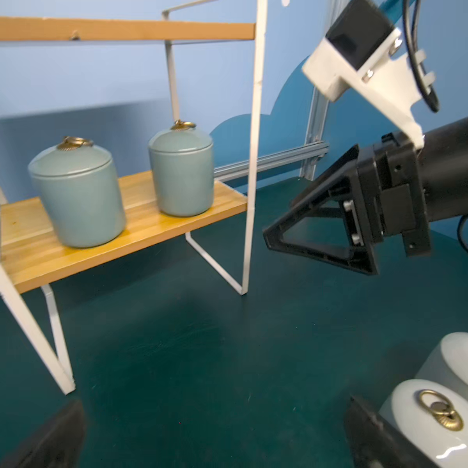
Where is the grey-blue tea canister located at column 74, row 172 left-right relative to the gripper fingers, and how far?
The lateral shift required before the jaws line up with the grey-blue tea canister located at column 74, row 172 is 0.121 meters to the left.

How far ahead along the tool axis is the grey-blue tea canister located at column 74, row 172 from the TCP?
Measured along the approach axis, the fingertips are short of the grey-blue tea canister located at column 74, row 172 by 0.171 meters.

